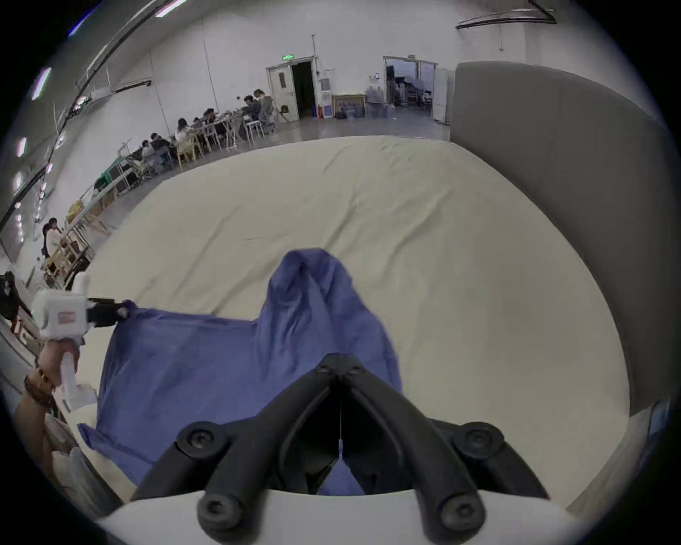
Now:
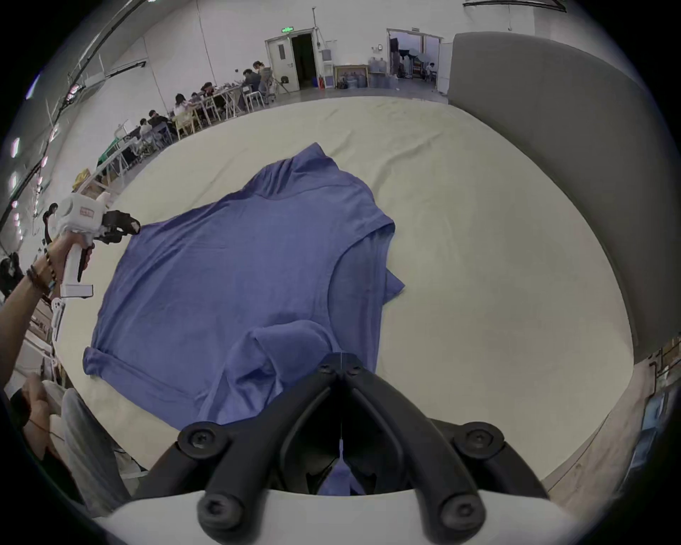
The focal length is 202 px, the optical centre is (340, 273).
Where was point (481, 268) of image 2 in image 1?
[488, 394]
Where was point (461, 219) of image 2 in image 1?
[475, 331]
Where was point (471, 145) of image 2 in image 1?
[484, 204]
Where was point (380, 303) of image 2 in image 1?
hidden
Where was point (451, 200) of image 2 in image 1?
[466, 303]
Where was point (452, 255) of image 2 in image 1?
[461, 385]
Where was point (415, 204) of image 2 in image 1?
[427, 316]
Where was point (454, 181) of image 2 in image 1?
[469, 270]
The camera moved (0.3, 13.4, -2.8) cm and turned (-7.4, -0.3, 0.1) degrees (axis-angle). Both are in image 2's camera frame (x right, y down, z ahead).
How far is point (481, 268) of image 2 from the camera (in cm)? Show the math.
In image 1: (488, 394)
Lens distortion: too large to triangulate
Estimated depth ≈ 22.4 cm
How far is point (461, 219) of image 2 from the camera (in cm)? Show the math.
In image 1: (475, 331)
Lens distortion: too large to triangulate
Estimated depth ≈ 27.2 cm
